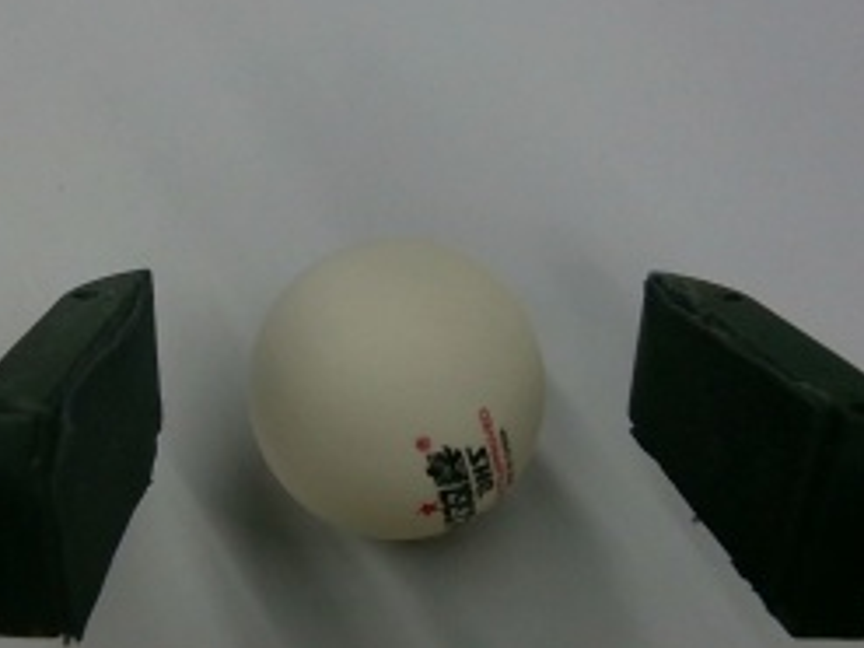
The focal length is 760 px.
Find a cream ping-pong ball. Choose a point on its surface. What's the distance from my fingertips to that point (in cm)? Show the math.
Where the fingertips would meet: at (394, 320), depth ≈ 11.2 cm
Cream ping-pong ball: at (400, 380), depth ≈ 8.6 cm
Ahead = object depth - fingertip depth = 8.6 - 11.2 = -2.6 cm
Right of the fingertips ≈ -0.1 cm
Down from the fingertips ≈ 0.5 cm
Straight-line distance = √(ahead² + right² + down²) = √((-2.6)² + (-0.1)² + 0.5²) = 2.6 cm
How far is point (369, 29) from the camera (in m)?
0.15
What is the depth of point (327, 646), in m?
0.11
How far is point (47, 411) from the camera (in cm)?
6.3
